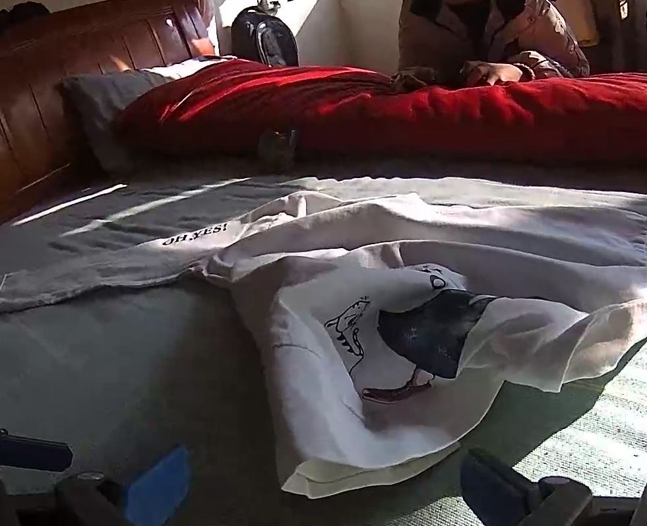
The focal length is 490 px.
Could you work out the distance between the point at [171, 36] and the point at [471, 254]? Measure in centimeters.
160.8 centimeters.
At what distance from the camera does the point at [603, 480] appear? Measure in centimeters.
19.7 centimeters.
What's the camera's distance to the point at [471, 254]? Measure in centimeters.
38.8 centimeters.
